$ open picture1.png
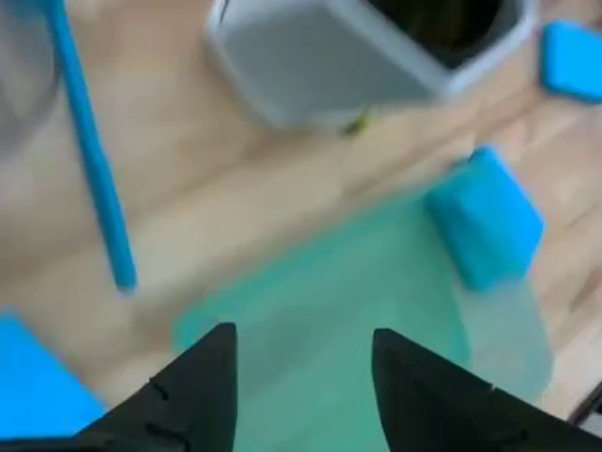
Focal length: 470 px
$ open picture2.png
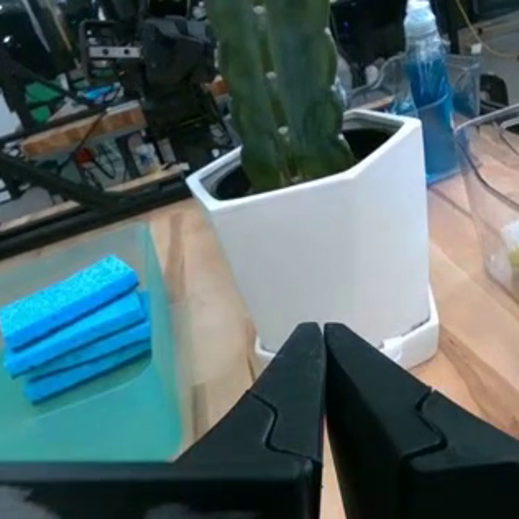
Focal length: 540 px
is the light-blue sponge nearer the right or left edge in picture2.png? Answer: left
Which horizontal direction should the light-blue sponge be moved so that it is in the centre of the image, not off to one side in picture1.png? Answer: left
